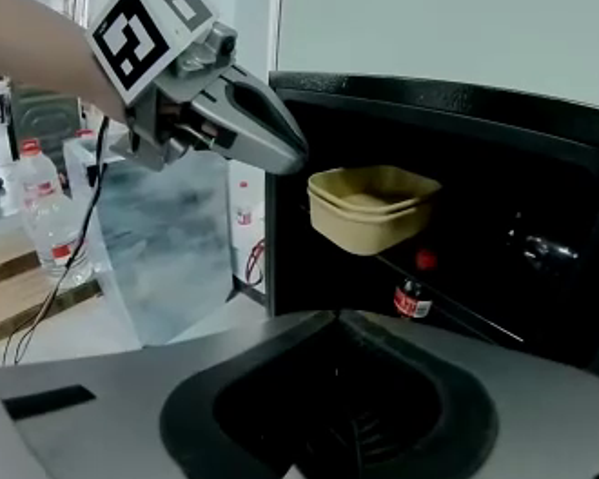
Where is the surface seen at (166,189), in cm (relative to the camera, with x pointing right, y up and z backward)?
(-48.6, 16.5, -95.0)

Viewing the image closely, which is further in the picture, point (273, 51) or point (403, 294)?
point (273, 51)

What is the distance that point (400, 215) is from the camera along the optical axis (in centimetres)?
27.0

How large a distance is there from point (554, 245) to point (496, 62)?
82.4 cm

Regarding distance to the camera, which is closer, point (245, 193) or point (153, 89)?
point (153, 89)

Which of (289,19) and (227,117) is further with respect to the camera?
(289,19)

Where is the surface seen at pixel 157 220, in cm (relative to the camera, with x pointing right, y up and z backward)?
(-52.1, 5.5, -96.9)

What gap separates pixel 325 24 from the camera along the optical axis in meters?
0.866

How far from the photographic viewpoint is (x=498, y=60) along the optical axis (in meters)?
0.593

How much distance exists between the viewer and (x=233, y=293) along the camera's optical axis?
146.0cm

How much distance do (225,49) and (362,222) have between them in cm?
20.2

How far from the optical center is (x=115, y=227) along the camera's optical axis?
852 millimetres

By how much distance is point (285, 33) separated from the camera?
994 millimetres

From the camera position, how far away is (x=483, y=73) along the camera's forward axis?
2.094ft

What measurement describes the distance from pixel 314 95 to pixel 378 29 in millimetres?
821

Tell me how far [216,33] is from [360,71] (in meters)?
0.879

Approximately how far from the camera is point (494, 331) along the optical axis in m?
0.204
